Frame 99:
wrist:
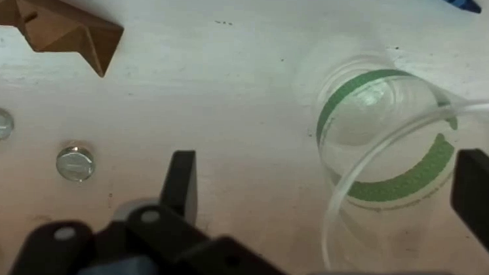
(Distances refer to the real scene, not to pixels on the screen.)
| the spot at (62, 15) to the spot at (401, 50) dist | 16.7 centimetres |
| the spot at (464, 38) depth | 24.9 centimetres |
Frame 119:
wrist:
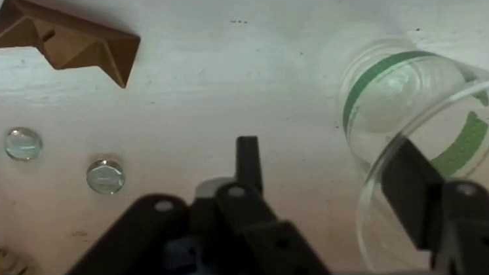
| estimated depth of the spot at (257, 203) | 12.3 centimetres |
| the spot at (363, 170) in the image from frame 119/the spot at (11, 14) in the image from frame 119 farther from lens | The spot at (363, 170) in the image from frame 119 |
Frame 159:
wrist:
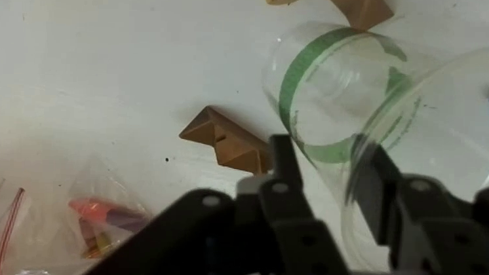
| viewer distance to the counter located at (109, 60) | 33.0 centimetres |
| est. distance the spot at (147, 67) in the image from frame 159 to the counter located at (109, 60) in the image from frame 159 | 3.3 centimetres |
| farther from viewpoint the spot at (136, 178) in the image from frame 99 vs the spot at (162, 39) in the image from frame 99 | The spot at (136, 178) in the image from frame 99 |
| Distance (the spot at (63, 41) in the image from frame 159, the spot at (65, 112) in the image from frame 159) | 5.2 centimetres |
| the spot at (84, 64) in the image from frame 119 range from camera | 22.2 centimetres |
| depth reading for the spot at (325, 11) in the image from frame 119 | 23.2 centimetres |
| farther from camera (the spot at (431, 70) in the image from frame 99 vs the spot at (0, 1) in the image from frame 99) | The spot at (431, 70) in the image from frame 99 |
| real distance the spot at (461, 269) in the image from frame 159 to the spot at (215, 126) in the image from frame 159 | 20.2 centimetres |
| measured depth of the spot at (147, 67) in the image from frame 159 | 31.7 centimetres |
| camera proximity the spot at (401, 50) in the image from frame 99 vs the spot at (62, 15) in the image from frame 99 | The spot at (62, 15) in the image from frame 99 |
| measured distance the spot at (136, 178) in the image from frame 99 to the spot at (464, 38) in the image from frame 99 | 19.1 centimetres |
